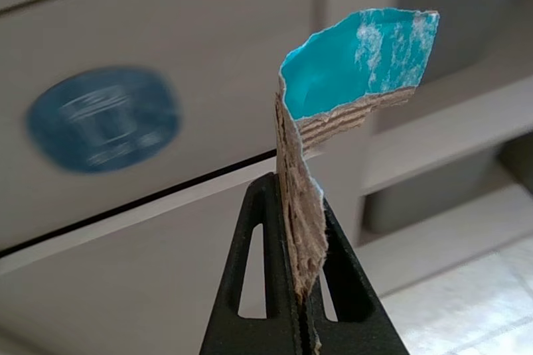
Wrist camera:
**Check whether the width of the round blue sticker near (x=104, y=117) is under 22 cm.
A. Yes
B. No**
A

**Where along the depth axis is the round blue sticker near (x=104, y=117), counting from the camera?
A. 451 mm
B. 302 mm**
B

